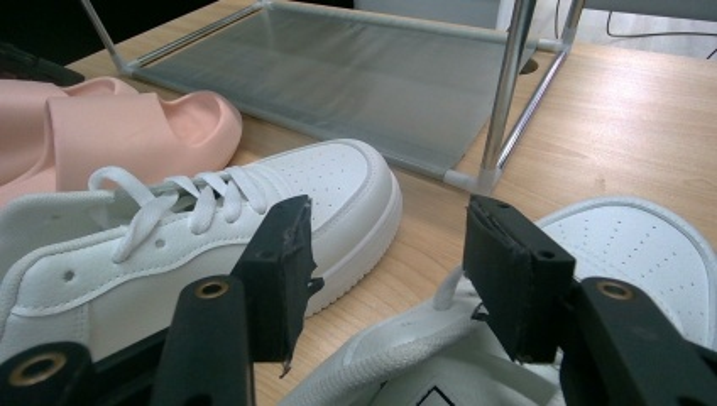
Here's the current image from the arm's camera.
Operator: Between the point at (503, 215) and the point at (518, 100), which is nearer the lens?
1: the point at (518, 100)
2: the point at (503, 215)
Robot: 2
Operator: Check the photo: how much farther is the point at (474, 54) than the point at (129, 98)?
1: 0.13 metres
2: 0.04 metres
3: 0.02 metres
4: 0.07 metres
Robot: 1
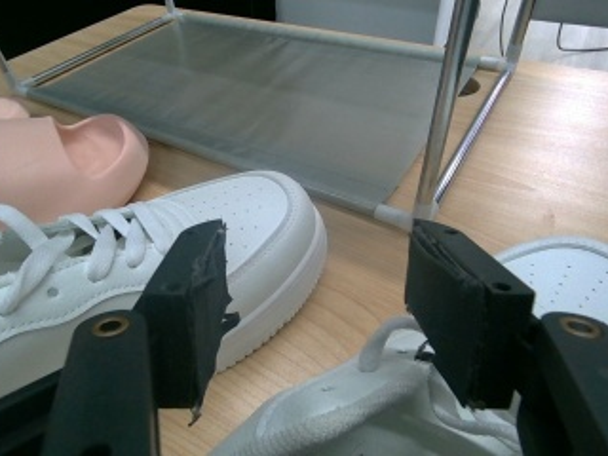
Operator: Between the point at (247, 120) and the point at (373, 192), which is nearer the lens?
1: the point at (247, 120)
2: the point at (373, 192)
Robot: 2
